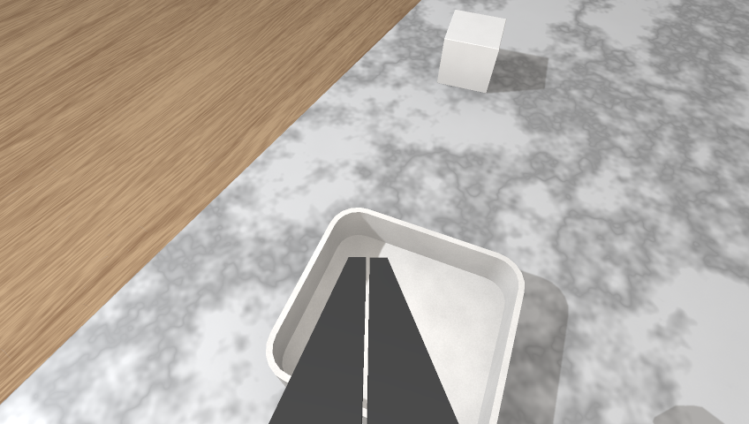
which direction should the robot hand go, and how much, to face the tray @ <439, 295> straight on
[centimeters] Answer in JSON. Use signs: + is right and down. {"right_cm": 4.2, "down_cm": 8.5}
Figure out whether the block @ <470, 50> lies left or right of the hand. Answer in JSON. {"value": "right"}
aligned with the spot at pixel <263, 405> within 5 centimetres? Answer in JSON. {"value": false}
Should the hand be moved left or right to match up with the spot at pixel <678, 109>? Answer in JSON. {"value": "right"}
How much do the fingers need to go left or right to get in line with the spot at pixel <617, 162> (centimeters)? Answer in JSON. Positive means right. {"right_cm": 19.0}
